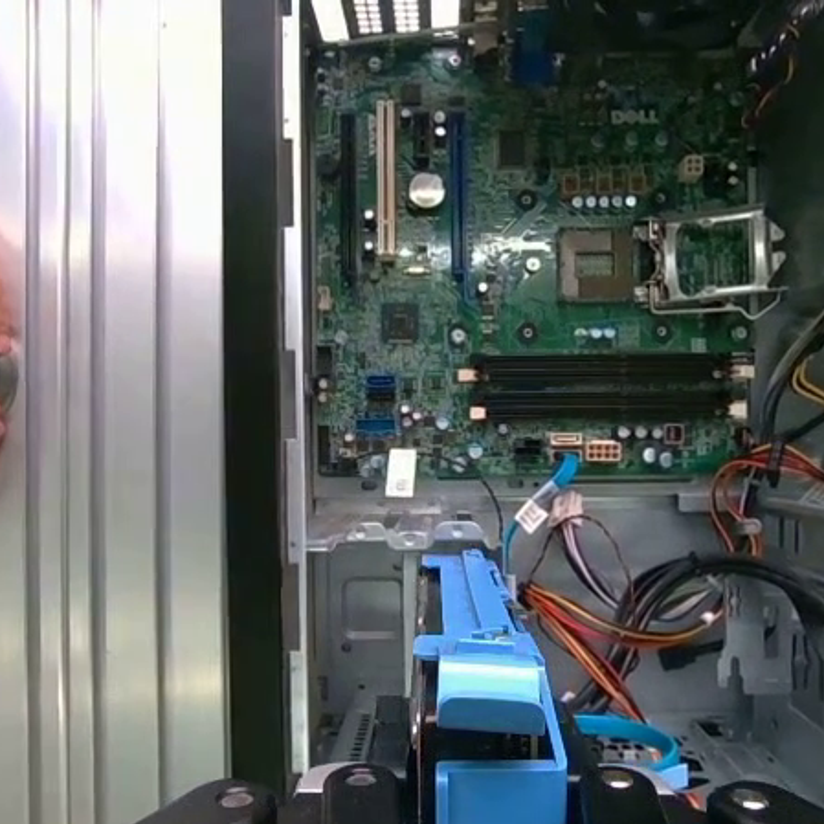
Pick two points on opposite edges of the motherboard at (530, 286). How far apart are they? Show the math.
True span ~ 23.3 cm
Edges: (528, 475), (534, 56)
Span in the image = sqrt((534 - 528)**2 + (475 - 56)**2) = 419 px
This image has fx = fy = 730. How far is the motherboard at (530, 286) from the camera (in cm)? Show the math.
Depth = focal length * true span / span in the image = 730 * 23.3 / 419 = 40.6 cm
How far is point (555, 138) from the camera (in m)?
0.41
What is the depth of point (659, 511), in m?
0.42
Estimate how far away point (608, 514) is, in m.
0.42
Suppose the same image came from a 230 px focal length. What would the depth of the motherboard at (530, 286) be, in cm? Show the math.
Depth = focal length * true span / span in the image = 230 * 23.3 / 419 = 12.8 cm
